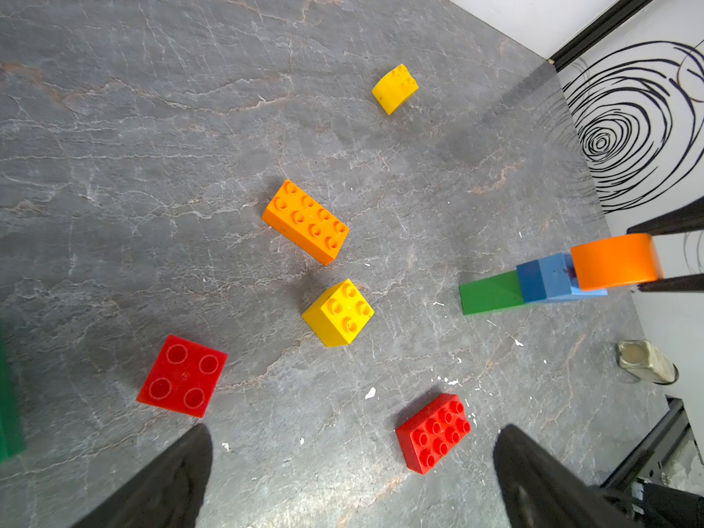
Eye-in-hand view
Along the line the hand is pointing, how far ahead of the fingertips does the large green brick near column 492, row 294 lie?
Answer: The large green brick near column 492, row 294 is 0.186 m ahead.
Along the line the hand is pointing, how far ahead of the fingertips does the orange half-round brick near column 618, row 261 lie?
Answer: The orange half-round brick near column 618, row 261 is 0.121 m ahead.
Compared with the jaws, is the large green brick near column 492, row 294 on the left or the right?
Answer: I'd say right.
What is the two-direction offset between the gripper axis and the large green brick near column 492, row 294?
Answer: Shift 0.135 m right and 0.065 m down.
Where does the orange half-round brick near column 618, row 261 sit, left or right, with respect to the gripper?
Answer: Right, no doubt.
